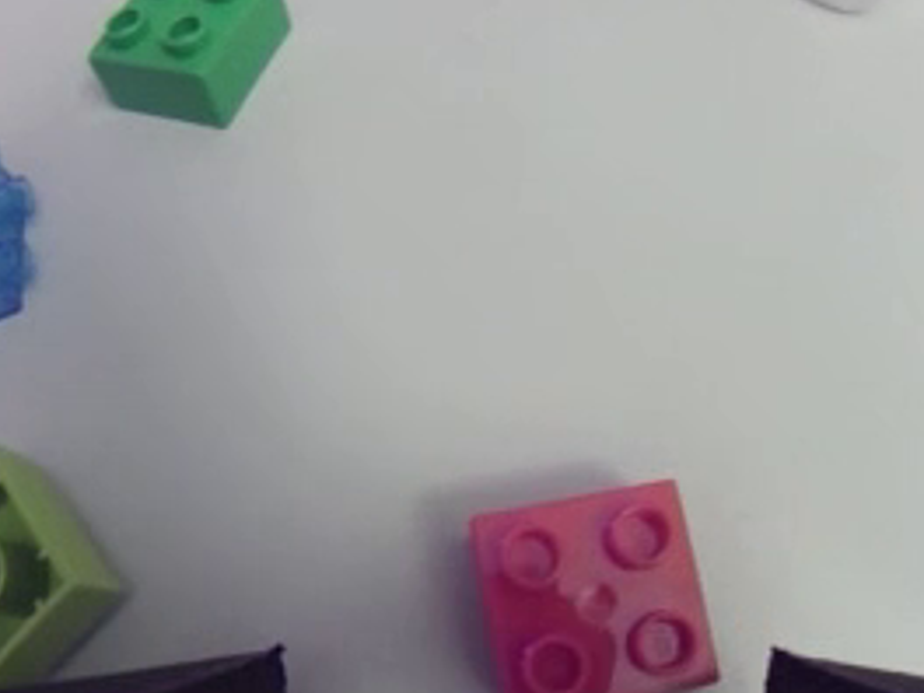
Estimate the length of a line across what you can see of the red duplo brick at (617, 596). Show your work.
True span ≈ 3.1 cm
Edges: (489, 622), (698, 580)
Apparent span = √((698 - 489)² + (622 - 580)²) = 213 px
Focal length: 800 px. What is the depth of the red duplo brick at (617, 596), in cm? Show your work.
Distance = focal length × true span / apparent span = 800 × 3.1 / 213 = 11.6 cm
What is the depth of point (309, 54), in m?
0.154
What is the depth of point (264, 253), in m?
0.143
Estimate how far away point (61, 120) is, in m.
0.149
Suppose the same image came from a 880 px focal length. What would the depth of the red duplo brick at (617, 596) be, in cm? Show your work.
Distance = focal length × true span / apparent span = 880 × 3.1 / 213 = 12.8 cm
